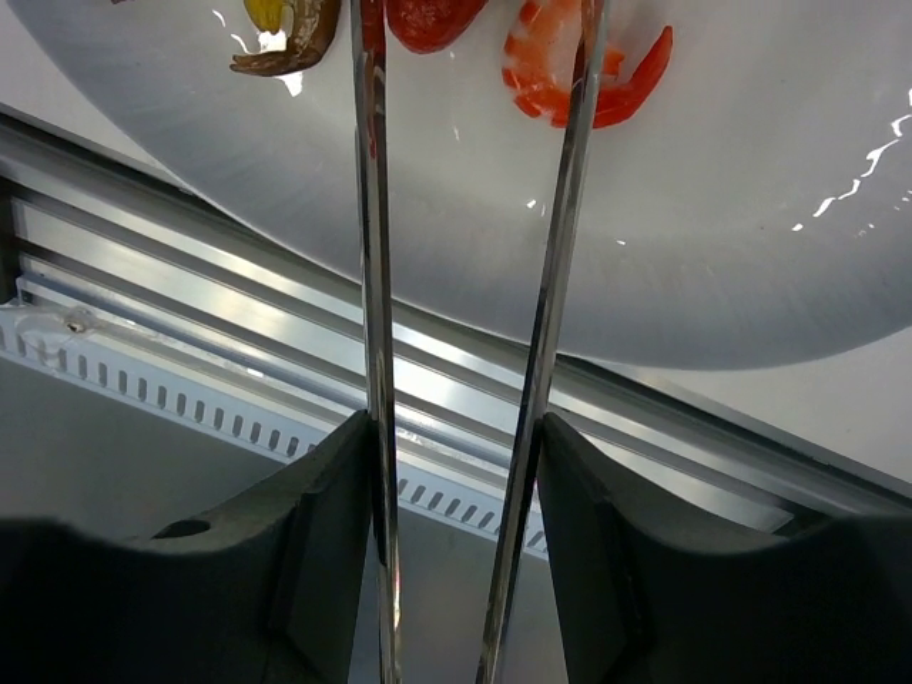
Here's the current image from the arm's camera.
how far do I still have to push forward to be even with the white oval plate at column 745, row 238

About 0.075 m

After going 0.2 m forward, am I still short of the orange shrimp? Return a boolean.

False

How far laterally do the gripper fingers have to travel to be aligned with the orange shrimp?

Right 0.025 m

gripper axis vs the white oval plate: inside 0.05 m? Return a boolean.

False

